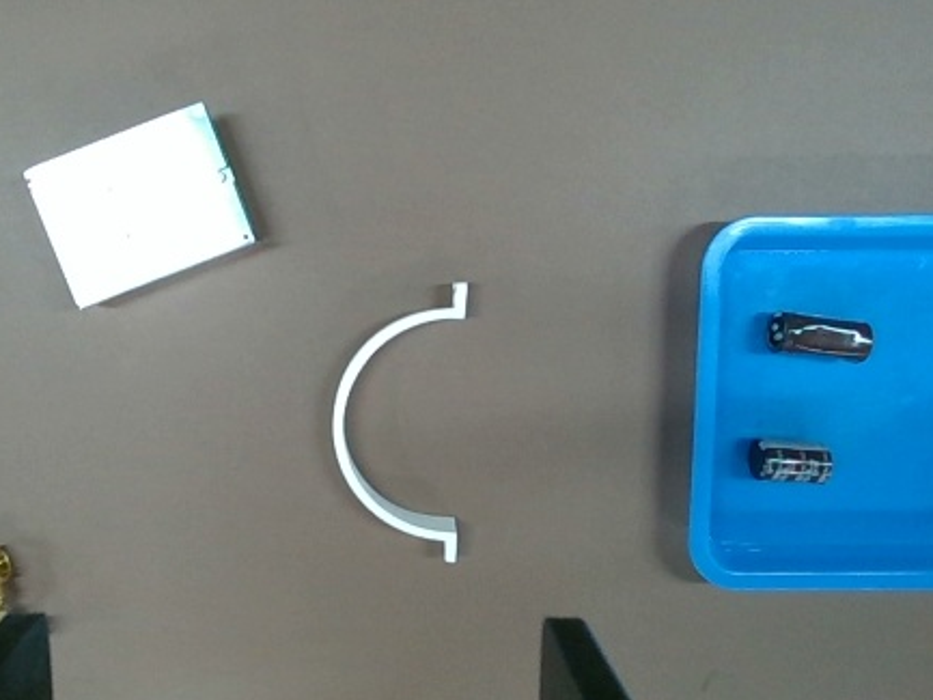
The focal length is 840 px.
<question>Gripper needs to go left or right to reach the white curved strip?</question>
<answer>right</answer>
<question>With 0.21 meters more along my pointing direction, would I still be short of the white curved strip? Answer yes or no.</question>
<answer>yes</answer>
